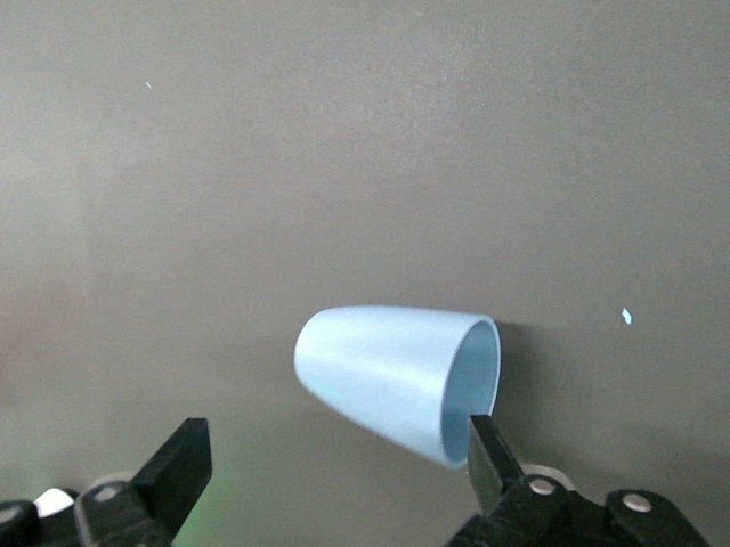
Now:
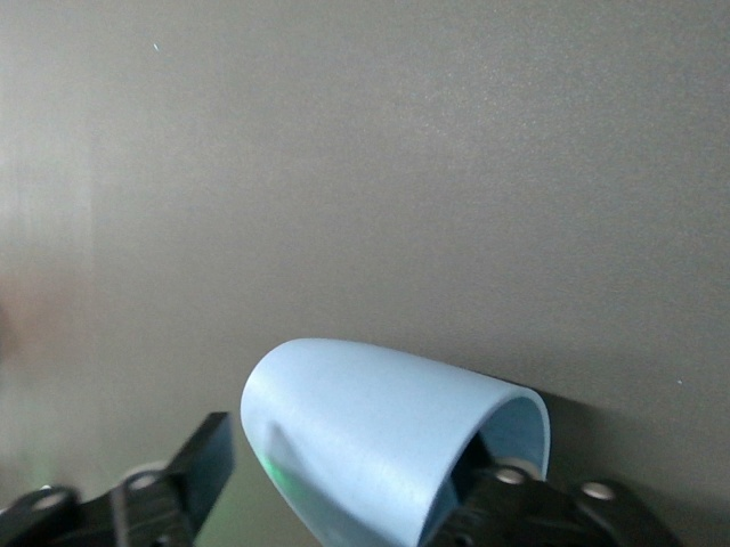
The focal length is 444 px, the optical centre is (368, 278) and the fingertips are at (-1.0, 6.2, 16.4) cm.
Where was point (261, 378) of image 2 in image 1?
[308, 343]
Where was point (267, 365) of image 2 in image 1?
[309, 332]
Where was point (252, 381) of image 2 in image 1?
[300, 346]
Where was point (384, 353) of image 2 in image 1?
[395, 310]
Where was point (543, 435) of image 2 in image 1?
[496, 348]
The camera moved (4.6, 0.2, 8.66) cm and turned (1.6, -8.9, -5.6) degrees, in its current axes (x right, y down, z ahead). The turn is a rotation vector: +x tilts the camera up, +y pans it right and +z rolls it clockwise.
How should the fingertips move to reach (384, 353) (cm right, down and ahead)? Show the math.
Match in image 1: (395, 310)
Lens distortion: small
Without the rotation = (395, 310) rotated by (-1.6, 8.9, 5.6) degrees = (462, 329)
Shift in x = 462 − 384 = 78 px
Pixels from centre = 462 − 368 = 94 px
Depth = (focal length × move right − pixels from centre × move ahead) / shift = (444 × 4.6 − 94 × 8.66) / 78 = (2042.4 − 814.04) / 78 = 1228.36 / 78 = 15.7 cm
Right of the camera = (x − centre x) × depth / focal length = (384 − 368) × 15.7 / 444 = 0.6 cm
Down from the camera = (y − centre y) × depth / focal length = (353 − 278) × 15.7 / 444 = 2.7 cm
From the fingertips = (right, down, depth) − fingertips = (0.6, 2.7, 15.7) − (-1.0, 6.2, 16.4) = (1.6, -3.5, -0.7) cm
Between the fingers? no
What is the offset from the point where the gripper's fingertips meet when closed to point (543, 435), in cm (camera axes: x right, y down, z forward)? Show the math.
Match in image 1: (496, 348)
Lens distortion: small
Without the rotation = (496, 348) rotated by (-1.6, 8.9, 5.6) degrees = (567, 382)
Shift in y = 382 − 435 = -53 px
Pixels from centre = 382 − 278 = 104 px
Depth = (focal length × move down − pixels from centre × move ahead) / shift = (444 × 0.2 − 104 × 8.66) / (-53) = (88.8 − 900.64) / (-53) = -811.84 / (-53) = 15.3 cm
Right of the camera = (x − centre x) × depth / focal length = (543 − 368) × 15.3 / 444 = 6.0 cm
Down from the camera = (y − centre y) × depth / focal length = (435 − 278) × 15.3 / 444 = 5.4 cm
From the fingertips = (right, down, depth) − fingertips = (6.0, 5.4, 15.3) − (-1.0, 6.2, 16.4) = (7.0, -0.8, -1.1) cm
Between the fingers? no
